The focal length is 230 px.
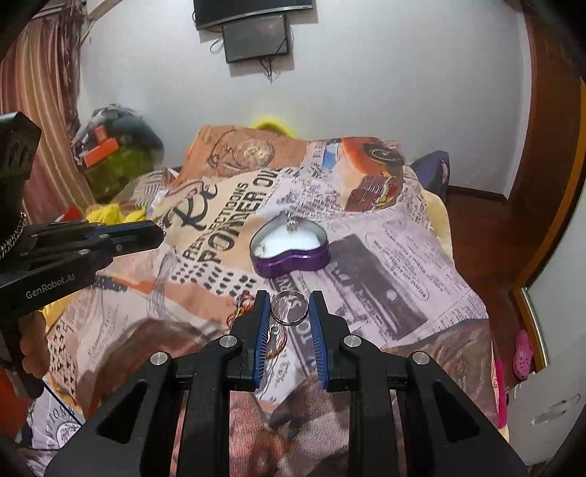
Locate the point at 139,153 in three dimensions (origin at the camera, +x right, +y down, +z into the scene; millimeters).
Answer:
(-1148, -700, 1409)

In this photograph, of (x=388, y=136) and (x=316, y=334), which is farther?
(x=388, y=136)

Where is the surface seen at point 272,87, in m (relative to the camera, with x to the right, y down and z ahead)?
(-0.082, -0.965, 1.178)

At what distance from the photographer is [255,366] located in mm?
70

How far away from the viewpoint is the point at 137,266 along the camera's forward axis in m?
0.268

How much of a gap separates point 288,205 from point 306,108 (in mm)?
1171

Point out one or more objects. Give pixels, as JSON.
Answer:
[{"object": "silver ring", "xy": [289, 306]}]

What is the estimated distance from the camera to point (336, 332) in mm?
86

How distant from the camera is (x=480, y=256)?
96.7 cm

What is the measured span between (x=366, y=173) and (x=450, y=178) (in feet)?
4.371

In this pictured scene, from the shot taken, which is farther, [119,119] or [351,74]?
[119,119]

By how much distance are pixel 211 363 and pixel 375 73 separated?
1527 millimetres

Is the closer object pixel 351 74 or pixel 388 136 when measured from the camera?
pixel 351 74

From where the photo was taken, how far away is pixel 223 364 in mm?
66

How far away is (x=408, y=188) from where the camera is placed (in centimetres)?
46.2

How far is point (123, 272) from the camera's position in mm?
254

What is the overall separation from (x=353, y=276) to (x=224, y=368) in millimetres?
219

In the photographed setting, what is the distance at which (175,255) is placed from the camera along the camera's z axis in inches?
12.24
